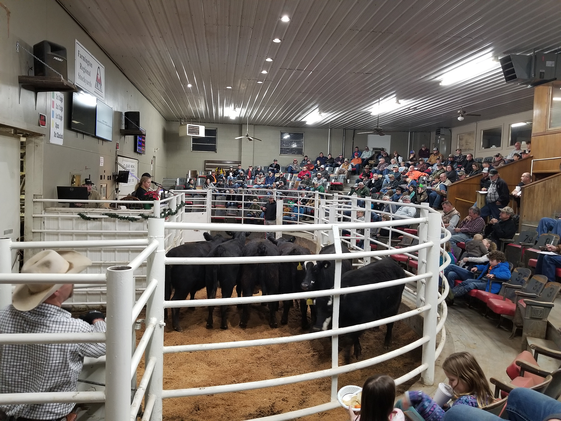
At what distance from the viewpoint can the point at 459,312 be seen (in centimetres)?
532

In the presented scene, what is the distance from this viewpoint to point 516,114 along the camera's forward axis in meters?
16.8

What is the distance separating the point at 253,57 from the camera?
33.0ft

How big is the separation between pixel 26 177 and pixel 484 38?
30.8 feet

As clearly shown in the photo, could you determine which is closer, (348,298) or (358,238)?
(348,298)

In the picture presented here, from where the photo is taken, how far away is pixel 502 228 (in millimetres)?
7648

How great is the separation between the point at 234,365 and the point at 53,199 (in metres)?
4.01

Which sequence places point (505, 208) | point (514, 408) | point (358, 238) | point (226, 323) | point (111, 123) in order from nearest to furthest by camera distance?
1. point (514, 408)
2. point (226, 323)
3. point (358, 238)
4. point (505, 208)
5. point (111, 123)

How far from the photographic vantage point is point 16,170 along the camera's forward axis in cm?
589

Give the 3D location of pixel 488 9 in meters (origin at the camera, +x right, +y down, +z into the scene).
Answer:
(3.77, -3.64, 6.80)

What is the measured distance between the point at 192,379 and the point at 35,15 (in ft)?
20.7

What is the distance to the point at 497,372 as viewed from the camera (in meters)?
3.53

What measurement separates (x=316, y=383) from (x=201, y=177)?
17.8 meters

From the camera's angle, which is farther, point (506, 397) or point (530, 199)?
point (530, 199)

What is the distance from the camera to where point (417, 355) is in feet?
13.9

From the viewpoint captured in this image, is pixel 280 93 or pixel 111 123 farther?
pixel 280 93

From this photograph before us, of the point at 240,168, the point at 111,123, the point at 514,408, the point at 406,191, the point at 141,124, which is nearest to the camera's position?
the point at 514,408

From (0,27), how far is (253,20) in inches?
172

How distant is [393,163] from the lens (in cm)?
1789

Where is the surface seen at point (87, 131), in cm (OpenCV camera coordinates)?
(-431, -175, 838)

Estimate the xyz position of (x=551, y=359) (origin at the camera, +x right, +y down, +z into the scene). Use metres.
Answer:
(2.55, 1.40, 3.53)

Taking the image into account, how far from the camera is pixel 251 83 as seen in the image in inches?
512

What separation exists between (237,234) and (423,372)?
3.95 metres
